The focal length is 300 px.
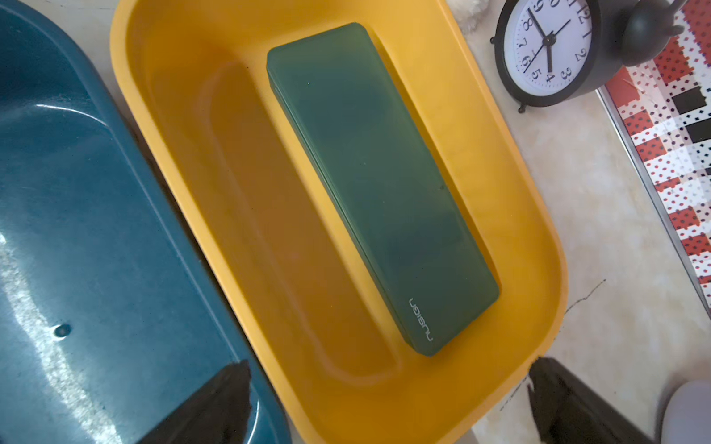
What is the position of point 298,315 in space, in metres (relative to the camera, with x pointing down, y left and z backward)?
(0.053, 0.034, -0.191)

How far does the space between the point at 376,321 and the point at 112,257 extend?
15.4 cm

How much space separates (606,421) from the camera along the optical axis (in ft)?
0.207

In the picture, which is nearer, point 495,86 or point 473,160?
point 473,160

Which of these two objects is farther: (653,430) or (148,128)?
(653,430)

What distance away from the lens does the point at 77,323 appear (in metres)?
0.173

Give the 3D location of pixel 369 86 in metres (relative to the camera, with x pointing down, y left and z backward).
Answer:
(-0.082, -0.010, -0.194)

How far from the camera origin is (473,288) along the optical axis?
0.192 metres

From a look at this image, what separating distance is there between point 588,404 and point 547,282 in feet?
0.394

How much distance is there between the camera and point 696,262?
296 millimetres

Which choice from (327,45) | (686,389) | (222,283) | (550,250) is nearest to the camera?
(222,283)

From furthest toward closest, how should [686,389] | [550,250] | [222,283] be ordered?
[686,389]
[550,250]
[222,283]

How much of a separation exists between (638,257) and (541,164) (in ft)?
0.435

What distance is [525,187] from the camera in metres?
0.168

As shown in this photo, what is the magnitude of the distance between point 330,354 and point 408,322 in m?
0.052

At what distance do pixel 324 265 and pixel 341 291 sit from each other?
1.9 cm

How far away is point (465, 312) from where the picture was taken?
189mm

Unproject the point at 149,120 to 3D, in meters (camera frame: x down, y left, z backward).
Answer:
(-0.039, 0.083, -0.132)

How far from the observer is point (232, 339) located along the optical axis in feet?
0.422

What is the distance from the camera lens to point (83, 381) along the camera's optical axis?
17.1 cm

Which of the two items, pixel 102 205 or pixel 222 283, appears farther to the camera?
pixel 102 205

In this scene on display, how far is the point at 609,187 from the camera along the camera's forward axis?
0.865 ft

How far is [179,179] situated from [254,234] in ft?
0.210
